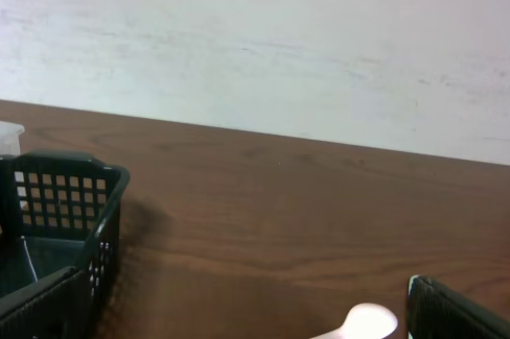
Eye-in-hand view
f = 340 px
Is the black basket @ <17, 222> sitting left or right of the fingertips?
left

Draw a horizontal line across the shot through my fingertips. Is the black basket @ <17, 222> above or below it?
above

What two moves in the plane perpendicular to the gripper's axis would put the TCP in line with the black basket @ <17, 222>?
0.218 metres to the left and 0.103 metres down

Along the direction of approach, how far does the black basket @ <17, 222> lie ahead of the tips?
0.198 metres

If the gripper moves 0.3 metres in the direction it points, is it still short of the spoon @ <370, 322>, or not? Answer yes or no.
no

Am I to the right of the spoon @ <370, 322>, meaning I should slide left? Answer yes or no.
no

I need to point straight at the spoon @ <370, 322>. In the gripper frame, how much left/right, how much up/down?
0.108 metres to the right and 0.168 metres down

